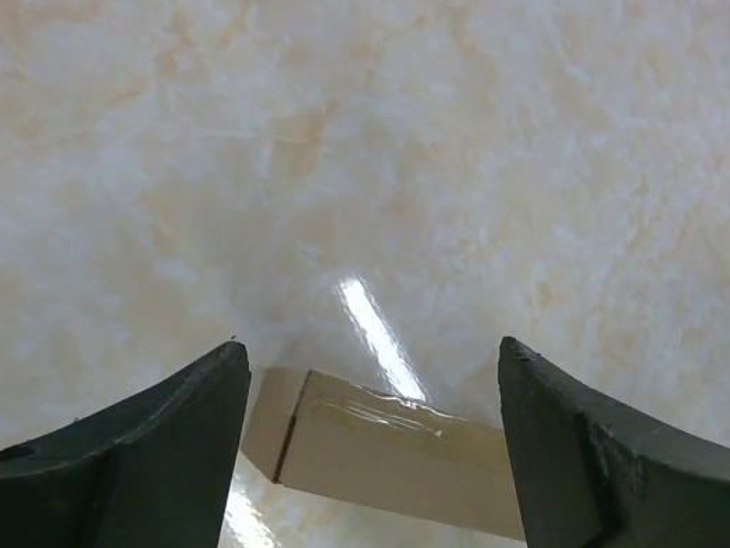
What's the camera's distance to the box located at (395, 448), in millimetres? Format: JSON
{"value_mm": 247}
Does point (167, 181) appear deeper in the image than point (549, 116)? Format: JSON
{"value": false}
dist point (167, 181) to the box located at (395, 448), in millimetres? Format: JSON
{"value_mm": 200}
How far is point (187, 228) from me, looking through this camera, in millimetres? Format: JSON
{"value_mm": 319}
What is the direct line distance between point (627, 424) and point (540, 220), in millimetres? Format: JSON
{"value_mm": 342}
